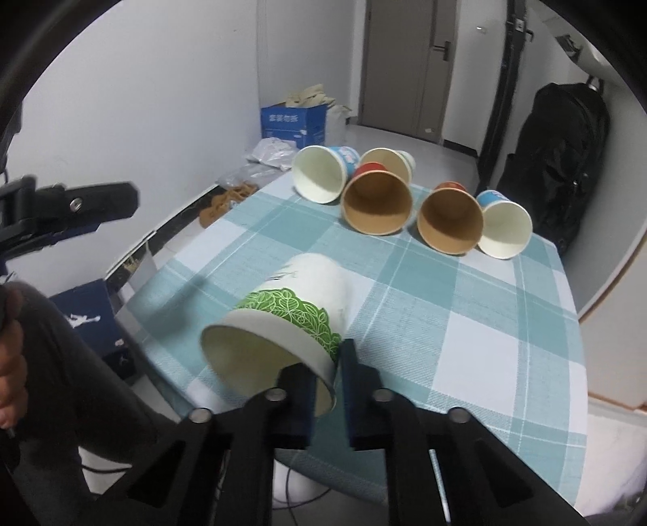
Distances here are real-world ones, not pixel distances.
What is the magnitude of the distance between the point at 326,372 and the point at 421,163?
1.821 meters

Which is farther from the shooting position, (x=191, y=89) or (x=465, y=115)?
(x=465, y=115)

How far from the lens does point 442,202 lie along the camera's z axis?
0.797 feet

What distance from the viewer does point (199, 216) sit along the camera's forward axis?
93.2 centimetres

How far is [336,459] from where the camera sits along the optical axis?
0.114 metres

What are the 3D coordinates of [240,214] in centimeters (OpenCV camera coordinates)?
(-10.4, -7.6, 27.2)

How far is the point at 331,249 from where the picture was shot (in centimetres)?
23.8

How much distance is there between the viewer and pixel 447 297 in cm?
20.1

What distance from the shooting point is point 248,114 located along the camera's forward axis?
3.350 ft

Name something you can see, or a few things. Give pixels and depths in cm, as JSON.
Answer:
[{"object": "table", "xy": [464, 332], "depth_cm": 17.7}]

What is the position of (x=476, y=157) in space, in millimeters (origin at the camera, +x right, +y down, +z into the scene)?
(1395, -1155, 1855)

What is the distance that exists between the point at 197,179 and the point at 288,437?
116.2 cm

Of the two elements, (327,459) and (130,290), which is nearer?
(327,459)

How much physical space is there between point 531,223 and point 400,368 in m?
0.217

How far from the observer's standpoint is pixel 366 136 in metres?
1.919

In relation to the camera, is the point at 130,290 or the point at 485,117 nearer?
the point at 130,290

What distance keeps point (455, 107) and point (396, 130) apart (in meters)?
0.660

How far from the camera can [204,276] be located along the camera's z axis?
20.6cm
